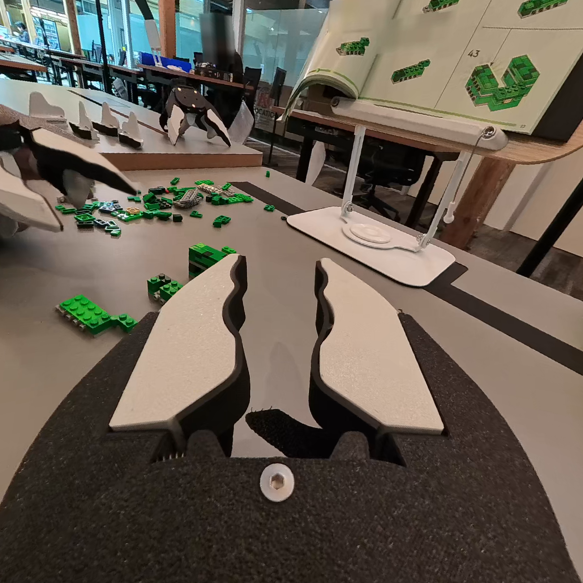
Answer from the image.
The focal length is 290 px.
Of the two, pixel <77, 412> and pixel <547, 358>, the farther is pixel <547, 358>.
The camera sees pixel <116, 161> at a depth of 49.4 cm.
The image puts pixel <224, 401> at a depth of 6.9 cm.
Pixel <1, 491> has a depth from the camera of 12.7 cm.
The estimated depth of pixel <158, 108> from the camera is 348.9 cm.
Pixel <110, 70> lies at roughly 372.2 cm from the camera.
